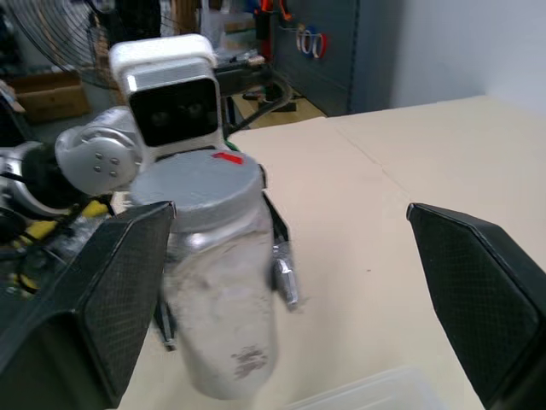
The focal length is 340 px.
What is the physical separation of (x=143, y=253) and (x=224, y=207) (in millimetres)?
36

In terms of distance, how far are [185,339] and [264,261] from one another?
0.040 metres

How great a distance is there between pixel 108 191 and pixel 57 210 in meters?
0.056

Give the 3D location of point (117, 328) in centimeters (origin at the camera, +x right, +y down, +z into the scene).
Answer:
(-2.9, 2.4, 6.4)

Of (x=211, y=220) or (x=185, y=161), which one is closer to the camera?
(x=211, y=220)

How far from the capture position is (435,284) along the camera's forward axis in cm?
8.7

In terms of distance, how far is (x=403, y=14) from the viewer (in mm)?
949

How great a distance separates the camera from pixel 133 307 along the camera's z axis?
2.77 inches

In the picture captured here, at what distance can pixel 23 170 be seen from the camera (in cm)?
25.4

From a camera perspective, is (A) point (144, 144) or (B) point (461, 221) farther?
(A) point (144, 144)

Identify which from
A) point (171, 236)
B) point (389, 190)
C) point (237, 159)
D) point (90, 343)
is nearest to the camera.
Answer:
point (90, 343)

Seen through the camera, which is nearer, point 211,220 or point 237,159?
point 211,220

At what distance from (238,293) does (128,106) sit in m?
0.090

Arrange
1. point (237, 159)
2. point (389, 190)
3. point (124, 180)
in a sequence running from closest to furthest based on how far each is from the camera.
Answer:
point (237, 159) → point (124, 180) → point (389, 190)

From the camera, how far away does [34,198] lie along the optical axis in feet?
0.842

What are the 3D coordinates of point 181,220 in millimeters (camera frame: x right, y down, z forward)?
(-27, 5, 103)

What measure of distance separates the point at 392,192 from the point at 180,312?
0.391 meters

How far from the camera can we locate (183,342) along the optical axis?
0.124m

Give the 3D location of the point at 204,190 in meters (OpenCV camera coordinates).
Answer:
(-0.021, -0.005, 0.114)

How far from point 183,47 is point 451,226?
12.9 cm

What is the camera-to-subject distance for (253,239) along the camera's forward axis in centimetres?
11.6

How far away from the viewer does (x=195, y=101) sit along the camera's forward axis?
0.150 meters

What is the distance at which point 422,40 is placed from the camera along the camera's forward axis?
2.975ft
